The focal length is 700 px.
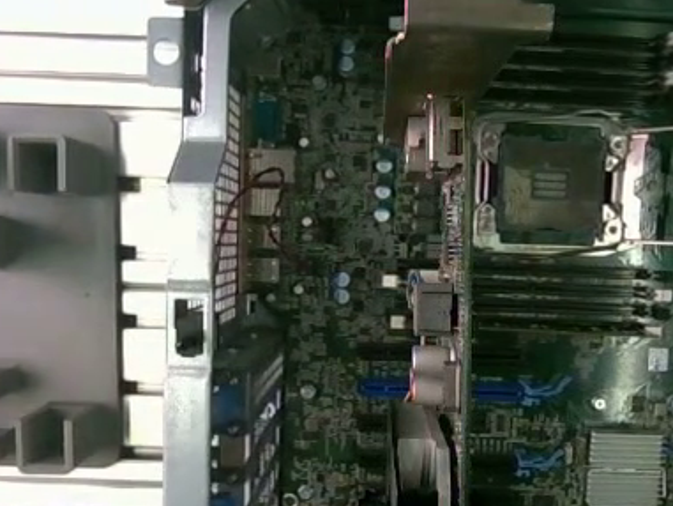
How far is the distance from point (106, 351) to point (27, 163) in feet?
0.369

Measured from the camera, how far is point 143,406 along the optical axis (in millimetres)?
418

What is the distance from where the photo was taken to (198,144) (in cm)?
25.5

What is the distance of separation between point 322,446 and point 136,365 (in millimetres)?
121

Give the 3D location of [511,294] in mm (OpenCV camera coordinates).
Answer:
(97, 23, 380)

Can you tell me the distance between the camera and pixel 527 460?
1.232 ft

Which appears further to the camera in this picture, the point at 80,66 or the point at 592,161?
the point at 80,66

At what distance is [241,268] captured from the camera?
14.15 inches

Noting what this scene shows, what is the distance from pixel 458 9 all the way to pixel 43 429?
1.182 feet

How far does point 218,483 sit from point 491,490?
0.175 meters

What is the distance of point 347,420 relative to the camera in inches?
15.36

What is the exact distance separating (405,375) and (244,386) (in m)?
0.128

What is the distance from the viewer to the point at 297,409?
39.2 centimetres

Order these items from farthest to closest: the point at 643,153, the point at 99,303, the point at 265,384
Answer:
the point at 99,303, the point at 643,153, the point at 265,384

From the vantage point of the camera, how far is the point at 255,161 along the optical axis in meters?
0.361

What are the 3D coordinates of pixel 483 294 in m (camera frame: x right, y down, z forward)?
(0.082, 0.023, 0.382)

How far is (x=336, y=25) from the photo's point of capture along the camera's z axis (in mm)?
386

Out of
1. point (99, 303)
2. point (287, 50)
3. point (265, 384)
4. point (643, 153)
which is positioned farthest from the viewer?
point (99, 303)

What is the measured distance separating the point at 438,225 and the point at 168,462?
7.93 inches

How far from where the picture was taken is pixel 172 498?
0.243 m

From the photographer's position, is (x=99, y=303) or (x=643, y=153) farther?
(x=99, y=303)

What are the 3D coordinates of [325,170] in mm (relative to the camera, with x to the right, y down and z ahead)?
(-5, -44, 382)
